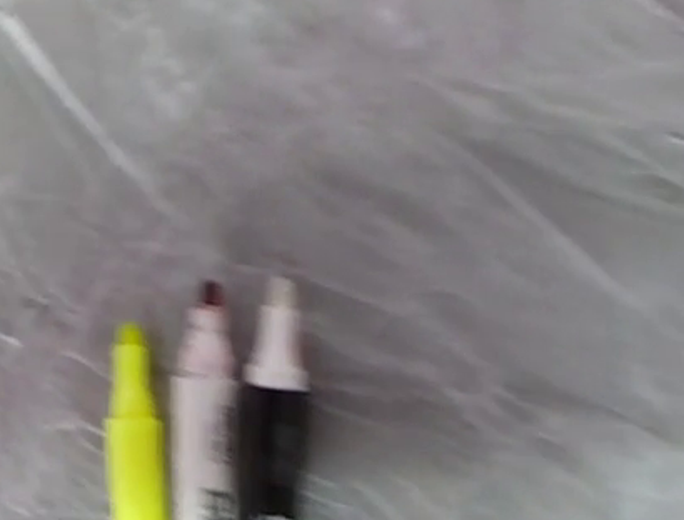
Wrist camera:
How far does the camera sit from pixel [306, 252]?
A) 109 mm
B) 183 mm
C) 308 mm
B)
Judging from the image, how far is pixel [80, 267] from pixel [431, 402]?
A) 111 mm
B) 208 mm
A)
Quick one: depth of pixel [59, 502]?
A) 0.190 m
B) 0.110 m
A)
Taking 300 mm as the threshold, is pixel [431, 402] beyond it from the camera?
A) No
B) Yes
A)
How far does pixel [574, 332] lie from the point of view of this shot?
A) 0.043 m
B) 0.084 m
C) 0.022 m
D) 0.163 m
D)
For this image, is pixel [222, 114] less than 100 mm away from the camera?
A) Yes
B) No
B)
